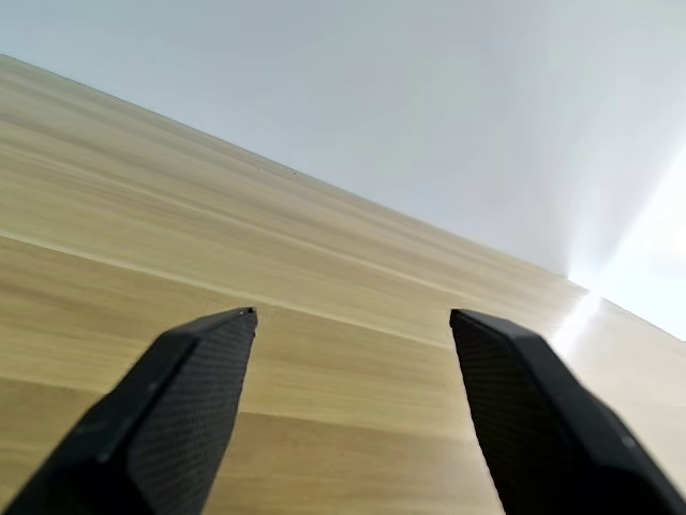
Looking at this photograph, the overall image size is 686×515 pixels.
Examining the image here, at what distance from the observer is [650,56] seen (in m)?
0.58

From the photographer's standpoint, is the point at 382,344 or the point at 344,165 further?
the point at 344,165

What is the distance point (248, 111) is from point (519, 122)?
49.8 centimetres

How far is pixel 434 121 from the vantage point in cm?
59.5

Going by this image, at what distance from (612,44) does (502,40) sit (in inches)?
8.40

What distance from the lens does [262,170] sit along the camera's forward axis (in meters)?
0.50

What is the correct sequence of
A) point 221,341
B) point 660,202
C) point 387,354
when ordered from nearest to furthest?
point 221,341 < point 387,354 < point 660,202

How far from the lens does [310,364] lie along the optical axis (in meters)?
0.19

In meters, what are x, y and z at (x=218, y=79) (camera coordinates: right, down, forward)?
(-0.193, -0.297, 0.487)

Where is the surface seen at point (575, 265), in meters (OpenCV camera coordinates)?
(0.558, -0.031, 0.795)

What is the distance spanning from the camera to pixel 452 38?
0.53m

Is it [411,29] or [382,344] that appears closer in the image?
[382,344]

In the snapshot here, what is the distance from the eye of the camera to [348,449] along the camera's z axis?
155 millimetres

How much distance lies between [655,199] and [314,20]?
31.95 inches

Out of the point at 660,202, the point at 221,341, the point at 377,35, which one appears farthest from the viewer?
the point at 660,202

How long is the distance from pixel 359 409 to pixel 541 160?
694mm

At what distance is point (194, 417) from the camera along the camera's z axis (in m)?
0.07

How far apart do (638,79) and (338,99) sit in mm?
572

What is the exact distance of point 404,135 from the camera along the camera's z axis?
0.60 metres

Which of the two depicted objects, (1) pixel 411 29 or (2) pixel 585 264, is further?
(2) pixel 585 264

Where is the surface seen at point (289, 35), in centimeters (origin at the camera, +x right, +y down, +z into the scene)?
(-8.4, -35.8, 48.1)

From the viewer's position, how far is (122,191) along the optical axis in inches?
11.02

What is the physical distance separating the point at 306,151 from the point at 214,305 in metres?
0.45
